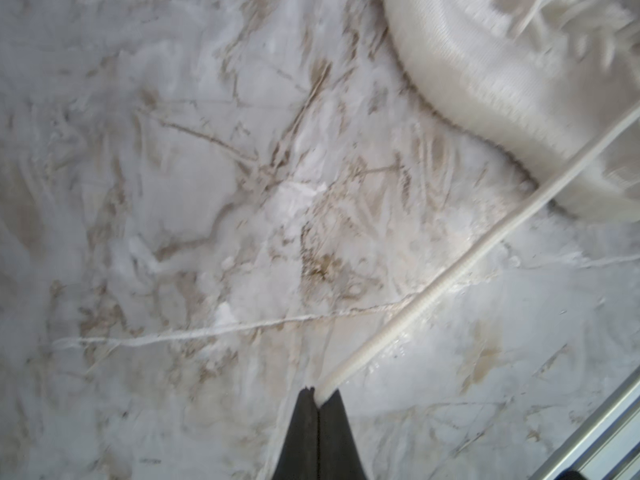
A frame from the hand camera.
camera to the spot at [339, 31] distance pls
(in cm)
19.5 cm
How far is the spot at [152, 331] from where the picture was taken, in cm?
20.5 cm
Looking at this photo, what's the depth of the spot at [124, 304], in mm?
203 mm
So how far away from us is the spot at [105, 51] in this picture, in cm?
19.1 cm
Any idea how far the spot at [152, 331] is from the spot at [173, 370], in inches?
1.3 in
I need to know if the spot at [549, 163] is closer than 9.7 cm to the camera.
No
